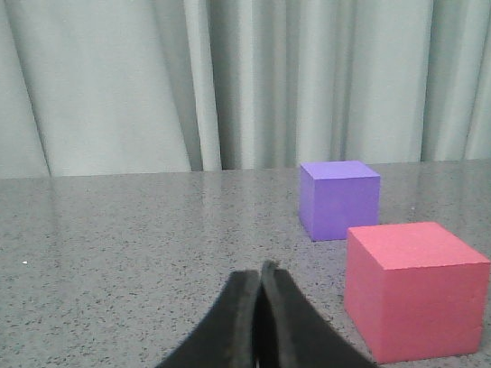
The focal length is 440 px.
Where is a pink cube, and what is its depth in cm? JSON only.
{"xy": [416, 283], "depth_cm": 23.5}
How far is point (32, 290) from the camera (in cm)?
33.2
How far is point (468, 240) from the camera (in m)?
0.404
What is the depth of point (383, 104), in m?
0.661
